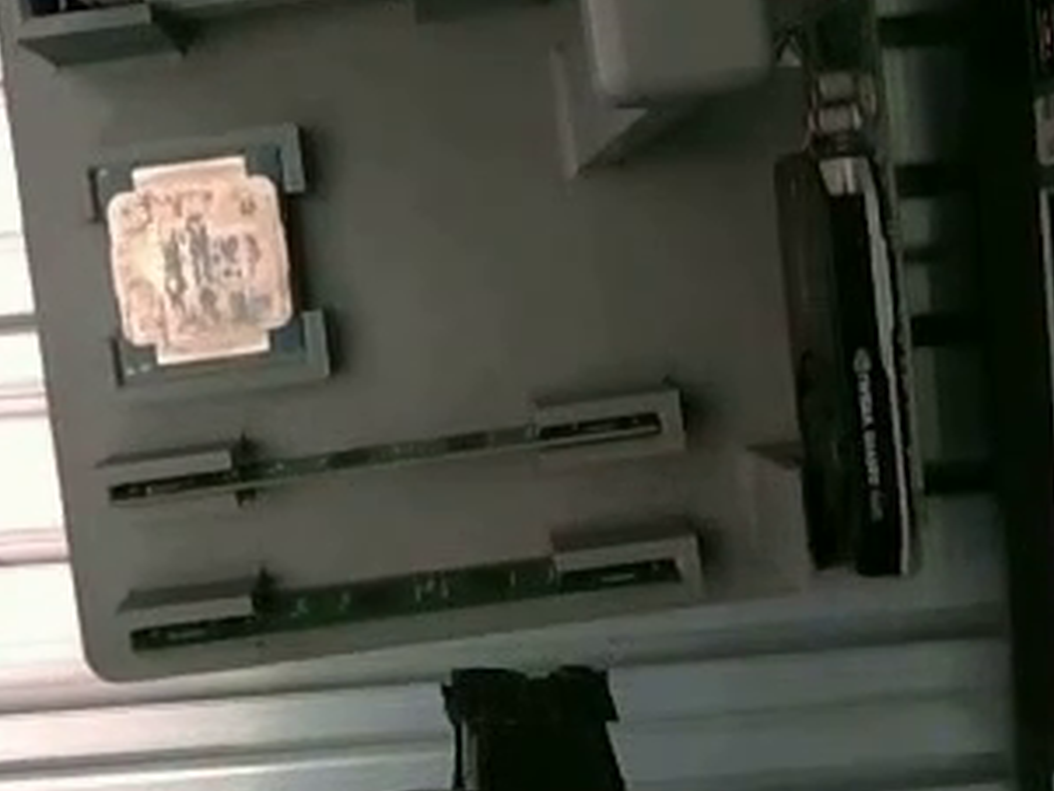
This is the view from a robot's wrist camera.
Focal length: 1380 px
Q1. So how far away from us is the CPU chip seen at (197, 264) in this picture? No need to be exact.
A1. 343 mm

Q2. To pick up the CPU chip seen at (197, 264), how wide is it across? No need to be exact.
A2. 45 mm

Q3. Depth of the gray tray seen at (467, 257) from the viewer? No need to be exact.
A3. 356 mm

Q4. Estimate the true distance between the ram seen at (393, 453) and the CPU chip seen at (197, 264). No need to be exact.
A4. 69 mm

